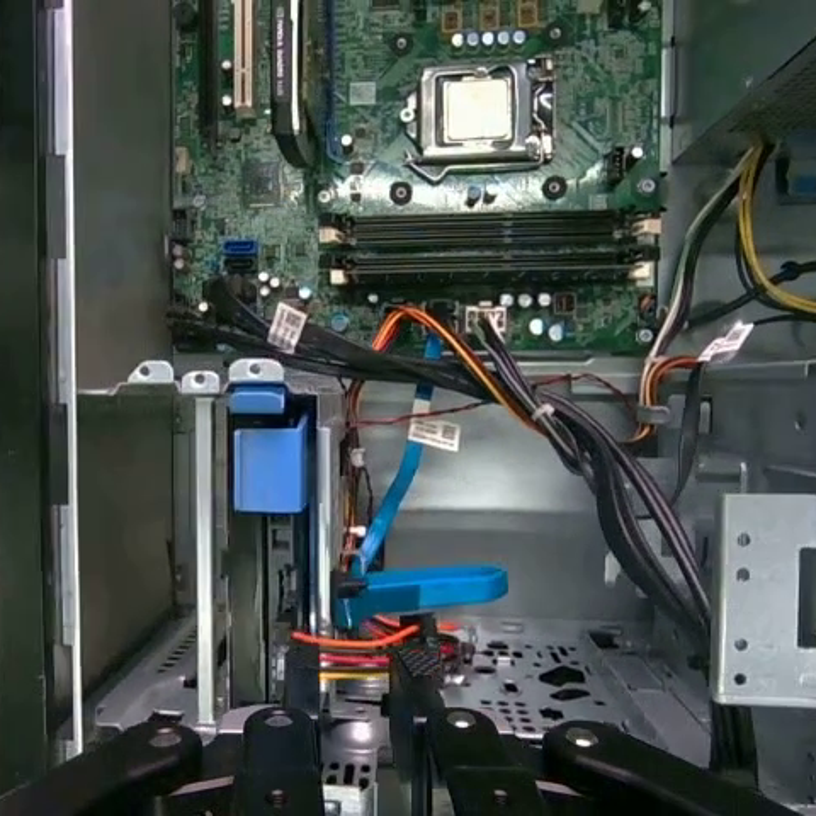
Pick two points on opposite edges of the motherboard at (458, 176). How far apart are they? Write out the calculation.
Real size ≈ 24.6 cm
Edge pixels: (174, 176), (662, 176)
Size in pixels = 662 − 174 = 488 px
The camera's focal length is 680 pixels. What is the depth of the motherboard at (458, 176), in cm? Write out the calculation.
Distance from the camera = focal length × real size / size in pixels = 680 × 24.6 / 488 = 34.3 cm
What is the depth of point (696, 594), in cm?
23.0
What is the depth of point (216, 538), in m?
0.223
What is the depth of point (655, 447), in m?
0.328
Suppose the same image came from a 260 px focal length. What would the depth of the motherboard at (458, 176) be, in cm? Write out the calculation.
Distance from the camera = focal length × real size / size in pixels = 260 × 24.6 / 488 = 13.1 cm
